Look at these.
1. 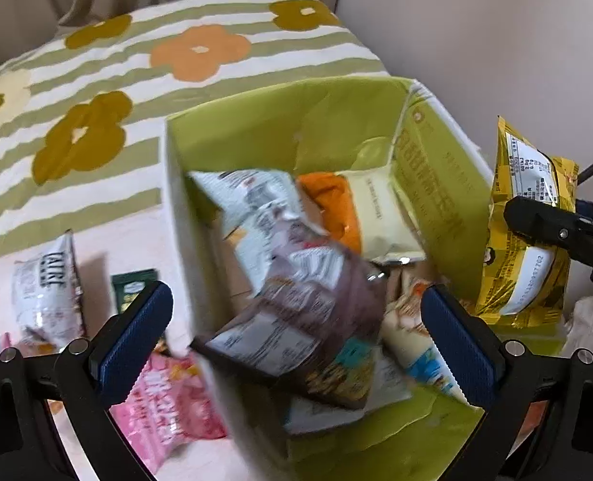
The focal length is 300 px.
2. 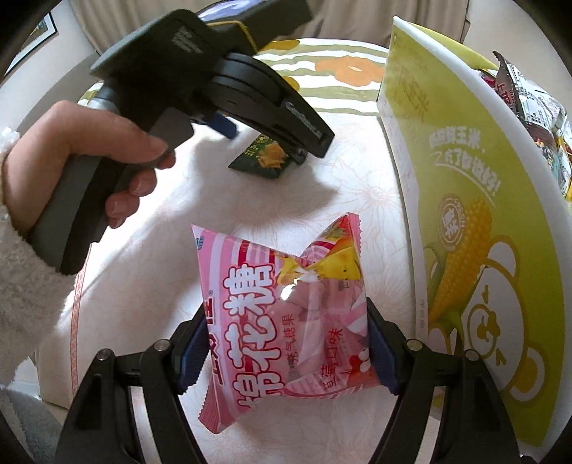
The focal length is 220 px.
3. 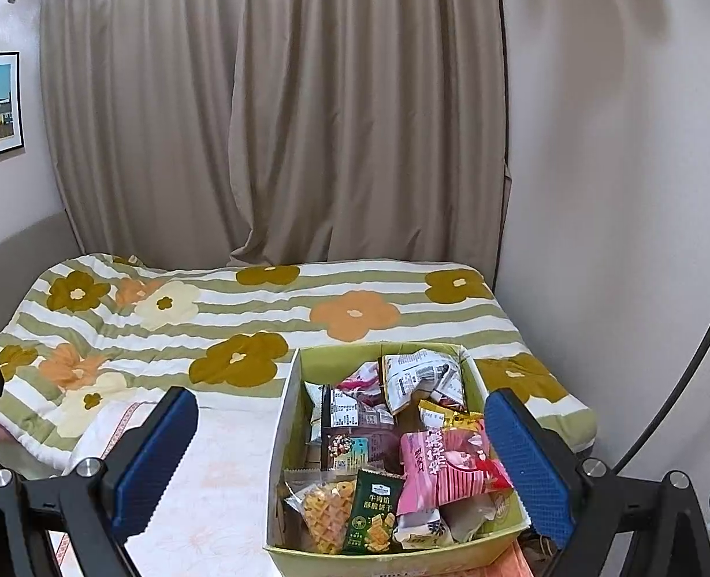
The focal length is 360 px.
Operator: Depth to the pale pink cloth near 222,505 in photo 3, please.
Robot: About 36.6cm from the camera.
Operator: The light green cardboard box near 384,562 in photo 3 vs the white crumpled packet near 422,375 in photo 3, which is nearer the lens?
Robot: The light green cardboard box is the nearer one.
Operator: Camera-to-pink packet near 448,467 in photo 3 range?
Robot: Depth: 31.7cm.
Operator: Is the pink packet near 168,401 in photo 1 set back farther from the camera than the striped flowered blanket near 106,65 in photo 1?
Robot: no
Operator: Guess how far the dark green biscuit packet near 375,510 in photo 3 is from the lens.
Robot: Roughly 30.3cm from the viewpoint.
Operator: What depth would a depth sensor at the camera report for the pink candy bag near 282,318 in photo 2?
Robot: It's about 8.1cm away.
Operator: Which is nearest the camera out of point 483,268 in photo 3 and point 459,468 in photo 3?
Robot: point 459,468 in photo 3
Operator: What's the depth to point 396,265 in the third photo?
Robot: Estimated at 140.8cm.
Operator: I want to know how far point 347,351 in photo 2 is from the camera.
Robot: Depth: 8.2cm.
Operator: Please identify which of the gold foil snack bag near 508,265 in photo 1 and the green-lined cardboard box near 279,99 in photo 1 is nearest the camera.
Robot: The closer one is the gold foil snack bag.
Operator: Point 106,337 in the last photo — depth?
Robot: Roughly 100.7cm from the viewpoint.
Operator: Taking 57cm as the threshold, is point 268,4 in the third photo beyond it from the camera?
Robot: yes
